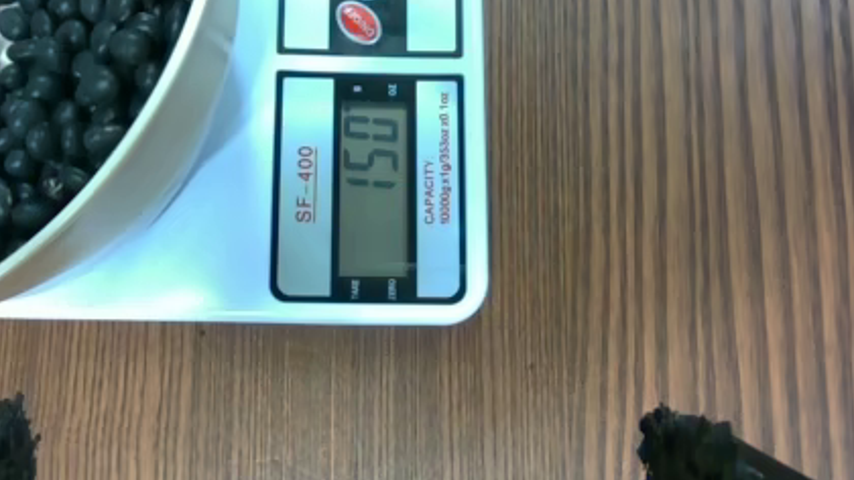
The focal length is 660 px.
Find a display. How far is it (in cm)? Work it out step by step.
Pixel: (375, 123)
Opposite edges: (375, 102), (375, 277)
Size in pixels = 277 − 102 = 175 px
Real size ≈ 5.1 cm
Distance from the camera = focal length × real size ÷ size in pixels = 660 × 5.1 ÷ 175 = 19.2 cm
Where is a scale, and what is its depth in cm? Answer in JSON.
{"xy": [320, 228], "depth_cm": 19.0}
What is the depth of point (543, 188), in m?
0.21
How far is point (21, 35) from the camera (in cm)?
17.8
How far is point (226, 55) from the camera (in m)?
0.15
